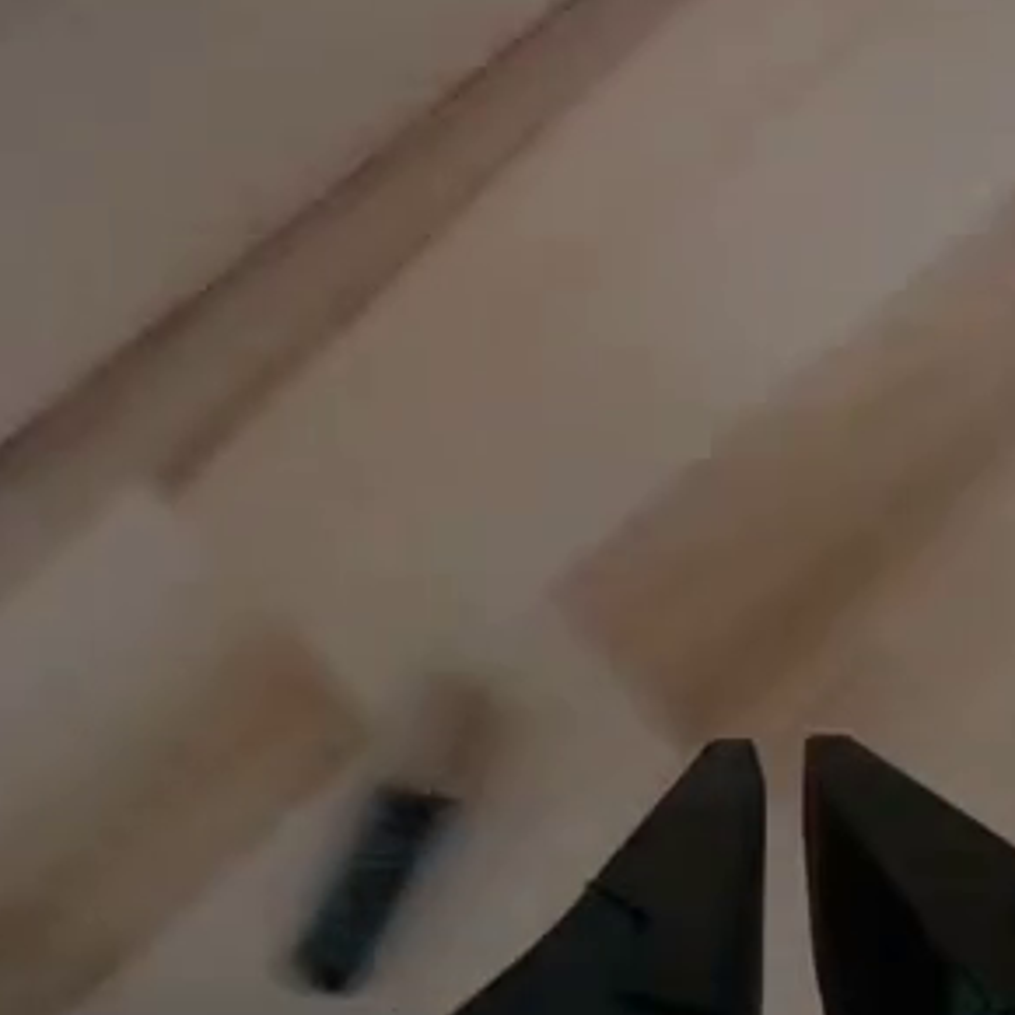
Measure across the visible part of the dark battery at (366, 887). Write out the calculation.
Real size ≈ 3.1 cm
Edges: (314, 989), (415, 793)
Size in pixels = √((415 - 314)² + (989 - 793)²) = 220 px
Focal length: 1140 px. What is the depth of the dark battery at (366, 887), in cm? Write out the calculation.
Depth = focal length × real size / size in pixels = 1140 × 3.1 / 220 = 16.1 cm
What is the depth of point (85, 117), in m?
0.142
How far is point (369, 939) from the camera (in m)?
0.153
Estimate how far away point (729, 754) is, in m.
0.101
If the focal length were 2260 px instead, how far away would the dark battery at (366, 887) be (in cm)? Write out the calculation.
Depth = focal length × real size / size in pixels = 2260 × 3.1 / 220 = 31.8 cm
